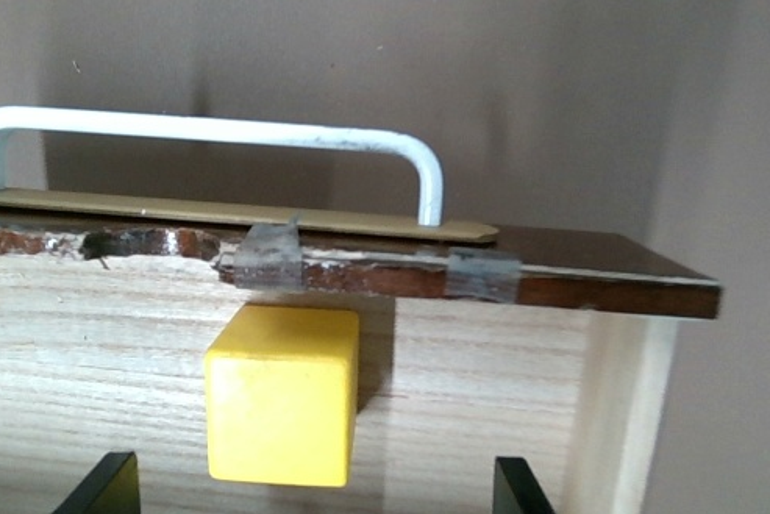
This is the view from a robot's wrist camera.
**Does the yellow block fit in 0.04 m of space side to side? Reply YES or NO.**
NO.

**How far off is the yellow block from whoever took this picture?**
0.200 m.

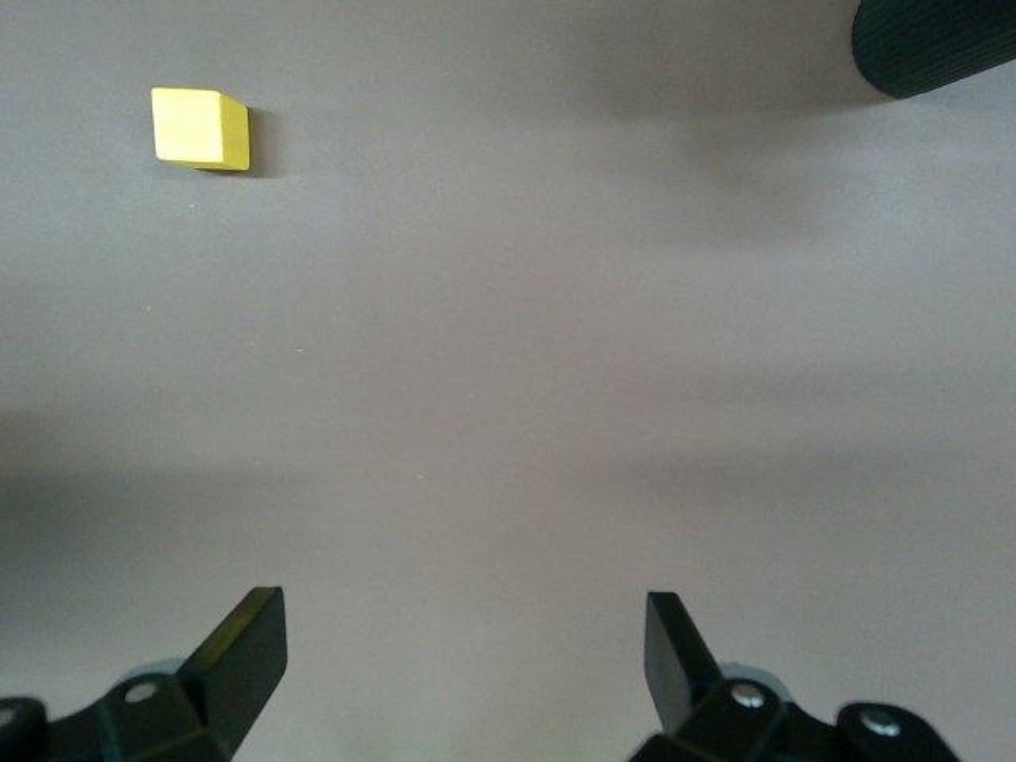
**How far off is the black cylinder from whoever took this picture?**
0.409 m.

